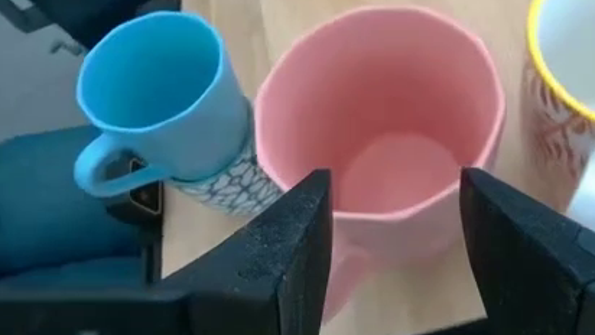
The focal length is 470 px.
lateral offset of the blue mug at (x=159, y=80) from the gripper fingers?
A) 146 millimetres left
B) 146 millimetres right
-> A
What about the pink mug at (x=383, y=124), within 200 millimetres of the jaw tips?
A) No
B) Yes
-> B
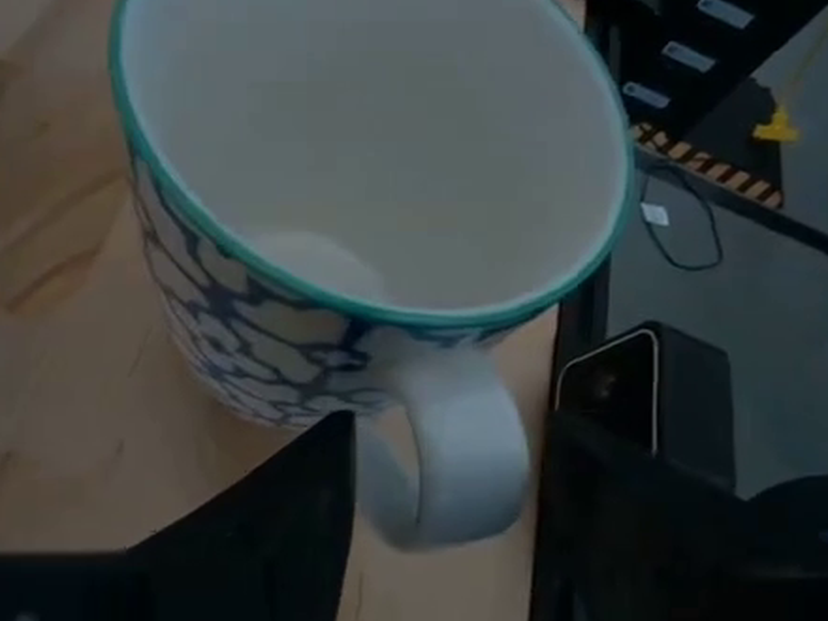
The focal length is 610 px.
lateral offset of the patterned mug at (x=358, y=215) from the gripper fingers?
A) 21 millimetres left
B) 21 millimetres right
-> A
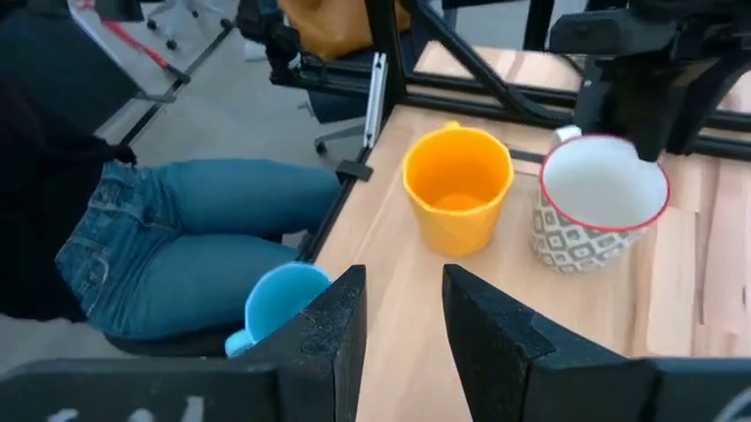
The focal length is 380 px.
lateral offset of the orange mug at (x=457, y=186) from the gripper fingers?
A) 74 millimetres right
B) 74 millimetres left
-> A
